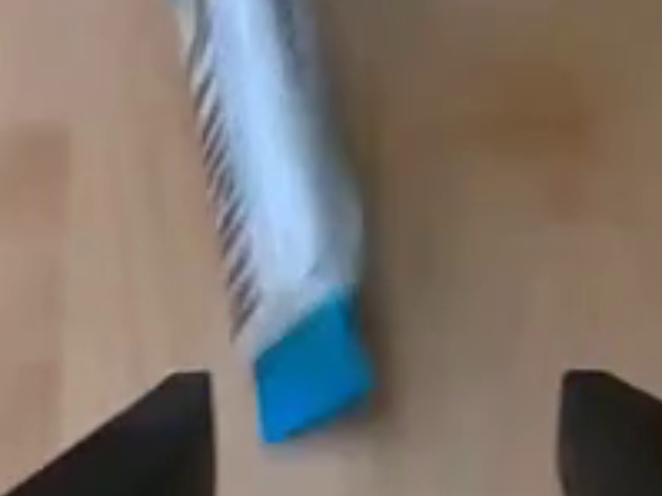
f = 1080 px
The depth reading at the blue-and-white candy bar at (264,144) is 16 cm.
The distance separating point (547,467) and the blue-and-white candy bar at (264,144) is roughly 6 cm.
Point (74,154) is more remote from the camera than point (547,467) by 4 cm.
